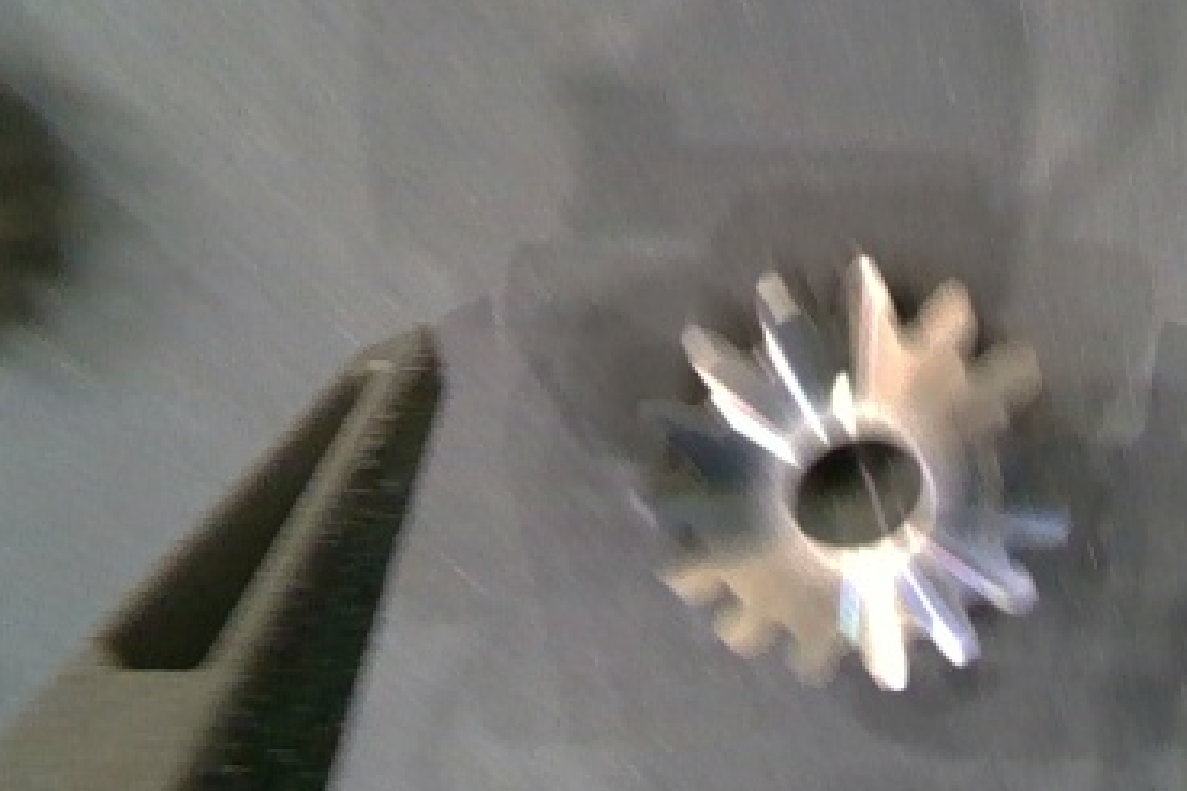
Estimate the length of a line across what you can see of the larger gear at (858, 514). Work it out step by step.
Real span ≈ 4.5 cm
Edge pixels: (827, 332), (889, 687)
Span in the image = √((889 − 827)² + (687 − 332)²) = 360 px
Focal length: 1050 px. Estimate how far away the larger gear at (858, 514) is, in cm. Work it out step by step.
Depth = focal length × real span ÷ span in the image = 1050 × 4.5 ÷ 360 = 13.1 cm
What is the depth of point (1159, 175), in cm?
14.1
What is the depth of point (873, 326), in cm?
12.4
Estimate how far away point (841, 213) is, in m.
0.14
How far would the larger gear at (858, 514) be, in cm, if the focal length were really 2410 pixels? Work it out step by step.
Depth = focal length × real span ÷ span in the image = 2410 × 4.5 ÷ 360 = 30.1 cm
